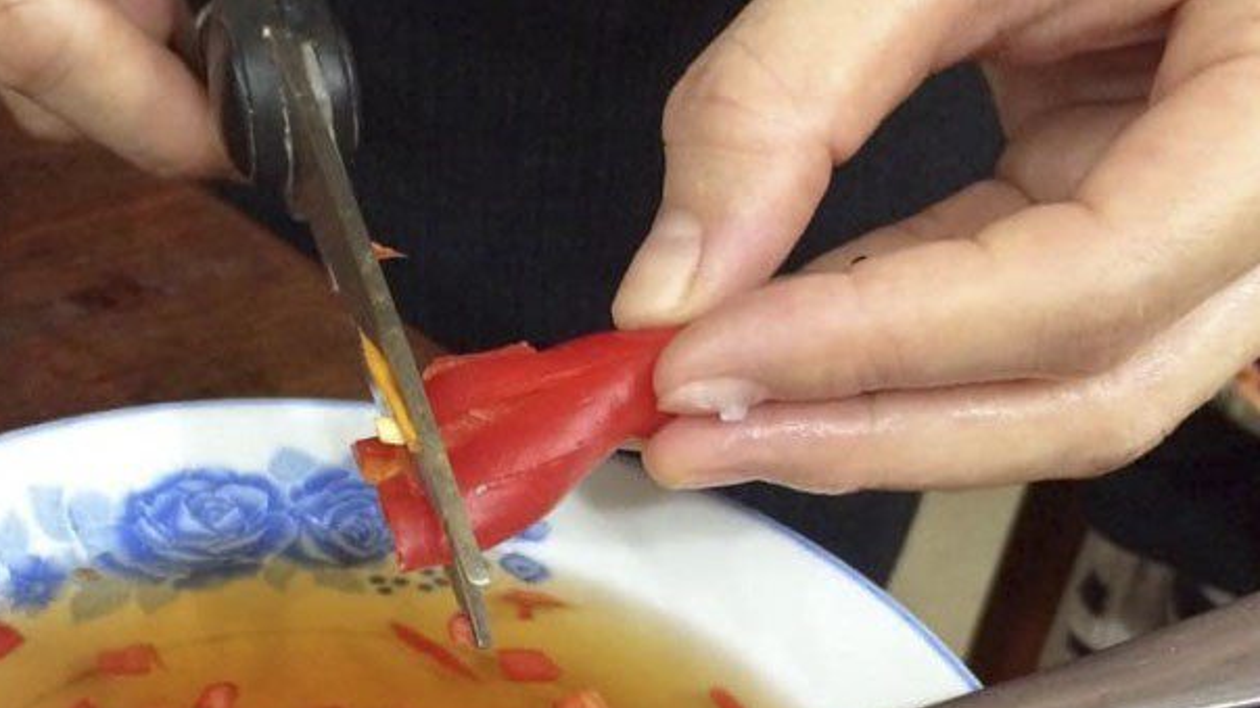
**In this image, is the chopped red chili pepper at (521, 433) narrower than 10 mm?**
no

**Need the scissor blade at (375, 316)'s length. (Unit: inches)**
approx. 3.1 in

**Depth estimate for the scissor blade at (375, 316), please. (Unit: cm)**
approx. 33.4 cm

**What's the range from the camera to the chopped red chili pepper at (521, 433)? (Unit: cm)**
approx. 34.4 cm

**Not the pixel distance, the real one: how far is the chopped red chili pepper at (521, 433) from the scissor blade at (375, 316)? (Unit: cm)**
approx. 2.4 cm

